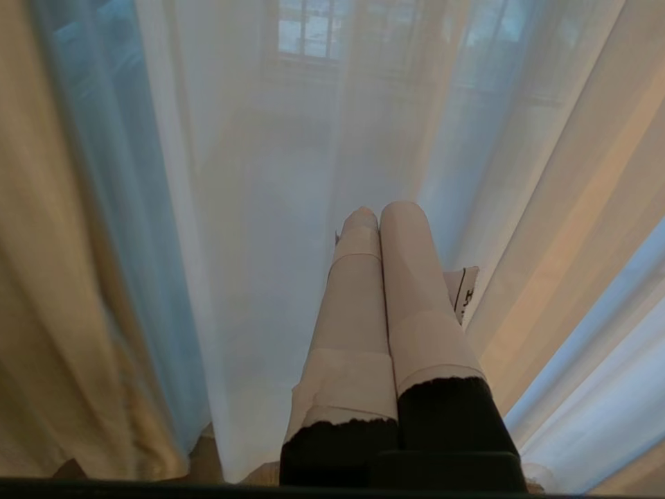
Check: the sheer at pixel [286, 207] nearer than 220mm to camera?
nope
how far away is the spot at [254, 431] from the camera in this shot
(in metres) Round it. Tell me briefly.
The distance from the camera to the spot at [254, 431] is 0.84m.
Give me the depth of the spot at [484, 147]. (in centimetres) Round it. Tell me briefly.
Measured from the camera, the spot at [484, 147] is 43cm away.
